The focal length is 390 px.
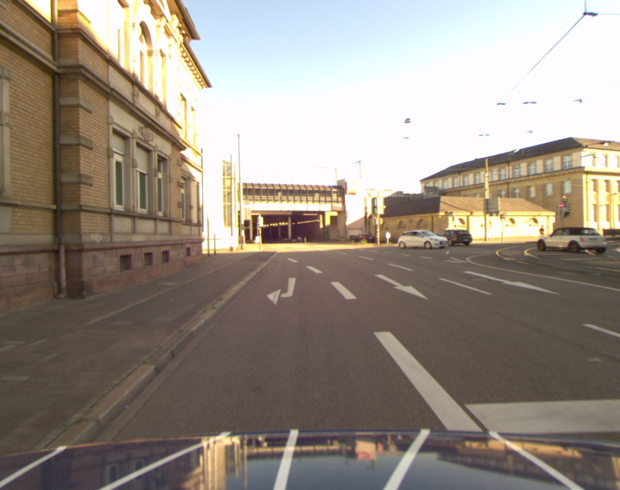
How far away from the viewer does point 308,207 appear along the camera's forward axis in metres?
67.8

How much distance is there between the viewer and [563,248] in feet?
72.9

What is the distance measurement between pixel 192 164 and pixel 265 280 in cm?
833

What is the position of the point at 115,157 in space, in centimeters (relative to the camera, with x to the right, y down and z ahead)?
(-552, -247, 1067)

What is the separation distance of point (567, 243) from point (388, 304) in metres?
18.1

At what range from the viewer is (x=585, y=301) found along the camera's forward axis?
336 inches

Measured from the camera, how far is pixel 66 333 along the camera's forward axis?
613 cm

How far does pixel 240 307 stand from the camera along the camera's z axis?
8.90 m

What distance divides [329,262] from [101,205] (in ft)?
41.6

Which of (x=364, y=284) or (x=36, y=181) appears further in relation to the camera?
(x=364, y=284)

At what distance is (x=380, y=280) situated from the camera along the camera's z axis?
12.7 metres

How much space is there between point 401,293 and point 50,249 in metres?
8.26

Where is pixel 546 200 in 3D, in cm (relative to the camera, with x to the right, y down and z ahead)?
(3777, -721, 6357)

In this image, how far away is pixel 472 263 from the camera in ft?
56.2

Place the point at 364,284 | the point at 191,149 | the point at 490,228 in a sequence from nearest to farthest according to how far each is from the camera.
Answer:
the point at 364,284, the point at 191,149, the point at 490,228

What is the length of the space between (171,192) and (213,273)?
11.6ft

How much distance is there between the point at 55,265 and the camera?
27.0ft

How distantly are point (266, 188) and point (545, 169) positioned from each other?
1800 inches

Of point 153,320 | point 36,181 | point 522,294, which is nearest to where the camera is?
point 153,320

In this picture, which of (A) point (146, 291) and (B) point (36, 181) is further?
(A) point (146, 291)

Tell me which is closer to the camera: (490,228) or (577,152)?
(490,228)

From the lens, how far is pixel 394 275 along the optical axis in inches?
545

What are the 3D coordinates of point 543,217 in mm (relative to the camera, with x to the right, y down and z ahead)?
(32352, -3897, 55088)
